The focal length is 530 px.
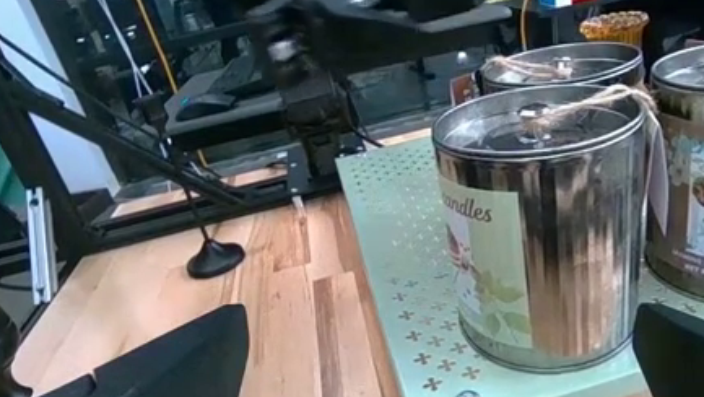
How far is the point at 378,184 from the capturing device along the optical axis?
396 millimetres

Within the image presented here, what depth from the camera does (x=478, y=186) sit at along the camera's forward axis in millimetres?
169

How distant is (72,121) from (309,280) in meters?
0.386

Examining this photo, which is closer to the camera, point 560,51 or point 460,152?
point 460,152

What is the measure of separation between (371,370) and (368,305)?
0.295 feet

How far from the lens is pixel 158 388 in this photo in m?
0.074

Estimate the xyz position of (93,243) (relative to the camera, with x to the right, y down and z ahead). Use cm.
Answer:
(-36.4, 6.5, 77.8)

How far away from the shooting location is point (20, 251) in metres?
0.808

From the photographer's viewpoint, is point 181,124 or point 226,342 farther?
point 181,124

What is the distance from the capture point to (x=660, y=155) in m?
0.205

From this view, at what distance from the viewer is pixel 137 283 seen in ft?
2.159

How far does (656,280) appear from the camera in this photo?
22.4 cm

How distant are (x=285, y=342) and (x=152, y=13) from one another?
3.522 meters

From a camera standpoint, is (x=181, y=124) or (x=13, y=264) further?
(x=181, y=124)

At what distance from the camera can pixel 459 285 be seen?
0.658ft

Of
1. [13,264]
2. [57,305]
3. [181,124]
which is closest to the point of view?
[57,305]

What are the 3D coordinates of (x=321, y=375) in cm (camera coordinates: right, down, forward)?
(-2.5, 14.5, 42.7)

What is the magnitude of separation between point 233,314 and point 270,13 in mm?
306

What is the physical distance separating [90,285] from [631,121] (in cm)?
68.5

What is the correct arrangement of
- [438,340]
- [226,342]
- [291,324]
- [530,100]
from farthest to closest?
[291,324]
[438,340]
[530,100]
[226,342]

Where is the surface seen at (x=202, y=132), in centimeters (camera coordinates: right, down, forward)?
(-30.2, -13.2, 112.4)

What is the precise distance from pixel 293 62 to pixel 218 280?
1.052 ft

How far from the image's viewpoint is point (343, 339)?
18.22 inches
